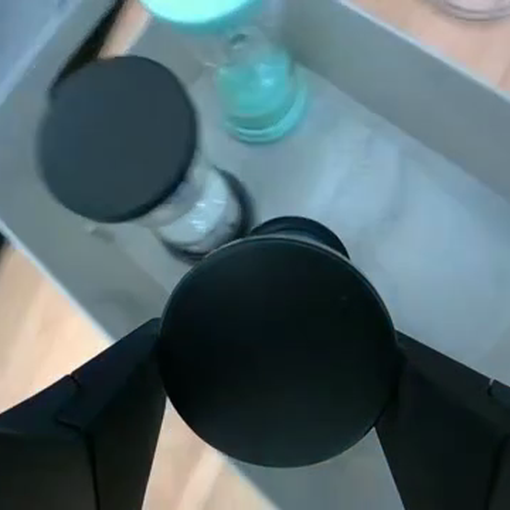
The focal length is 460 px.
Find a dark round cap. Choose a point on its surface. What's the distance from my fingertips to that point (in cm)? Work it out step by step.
Where the fingertips would meet: pixel (263, 339), depth ≈ 11.0 cm
Dark round cap: pixel (118, 142), depth ≈ 12.0 cm
Ahead = object depth - fingertip depth = 12.0 - 11.0 = 1.0 cm
Right of the fingertips ≈ -3.7 cm
Down from the fingertips ≈ -5.0 cm
Total distance = sqrt(ahead^2 + right^2 + down^2) = sqrt(1.0^2 + (-3.7)^2 + (-5.0)^2) = 6.3 cm
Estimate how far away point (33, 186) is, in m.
0.177
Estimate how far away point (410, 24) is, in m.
0.209
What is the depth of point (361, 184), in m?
0.202
